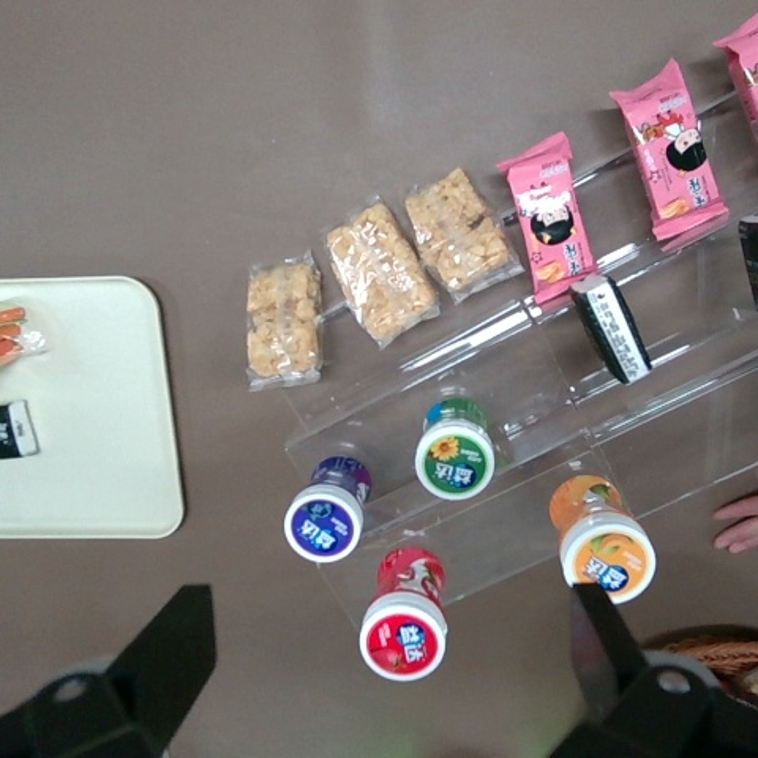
- required lateral move for the orange bottle @ x=607, y=547: right
- the green gum lateral side relative to the gripper: right
- gripper tip distance to the red-lidded bottle @ x=401, y=634 (centimeters): 25.1
- the orange bottle @ x=607, y=547 ahead of fingertips along the gripper's pointing direction (centimeters): 20.2
- L/R of the blue-lidded bottle @ x=327, y=512 w.r.t. gripper: left
- end effector to the blue-lidded bottle @ x=327, y=512 axial (centimeters): 26.8
- axial distance tip to the green gum (centimeters): 26.7
